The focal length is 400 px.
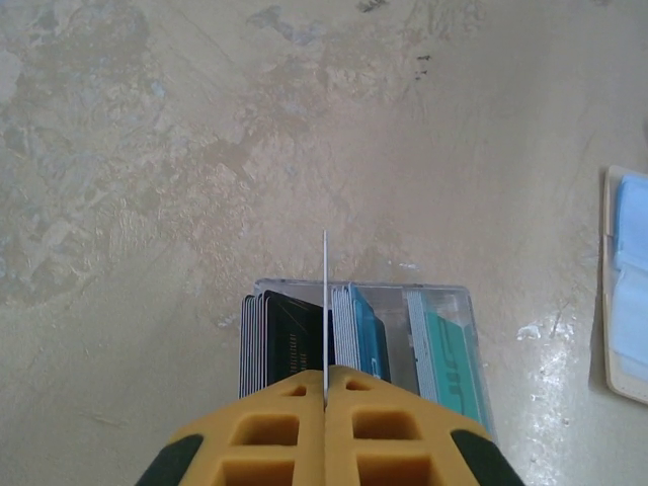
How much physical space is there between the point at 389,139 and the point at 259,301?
17.8 centimetres

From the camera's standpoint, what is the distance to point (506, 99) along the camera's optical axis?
0.305 metres

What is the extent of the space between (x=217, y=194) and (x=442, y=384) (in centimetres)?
17.1

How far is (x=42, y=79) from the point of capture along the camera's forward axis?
0.282 m

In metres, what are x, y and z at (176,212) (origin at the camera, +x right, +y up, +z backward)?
(-0.089, 0.018, -0.245)

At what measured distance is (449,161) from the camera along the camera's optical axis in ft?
0.906

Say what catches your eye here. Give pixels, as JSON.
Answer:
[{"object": "clear plastic tray", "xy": [446, 297]}]

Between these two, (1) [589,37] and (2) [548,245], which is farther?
(1) [589,37]

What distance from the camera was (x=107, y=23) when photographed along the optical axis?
31.0 centimetres

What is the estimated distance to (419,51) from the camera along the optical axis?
321 mm

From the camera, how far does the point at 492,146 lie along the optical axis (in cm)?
28.5

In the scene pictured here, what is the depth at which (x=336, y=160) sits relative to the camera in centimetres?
27.0

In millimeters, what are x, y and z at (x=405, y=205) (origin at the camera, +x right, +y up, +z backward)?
(56, 23, -259)

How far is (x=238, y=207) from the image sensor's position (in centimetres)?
25.0

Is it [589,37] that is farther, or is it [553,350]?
[589,37]

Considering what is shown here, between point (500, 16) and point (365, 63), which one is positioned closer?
point (365, 63)

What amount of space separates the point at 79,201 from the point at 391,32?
27.1 cm

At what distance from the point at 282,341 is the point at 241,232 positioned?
0.109 metres
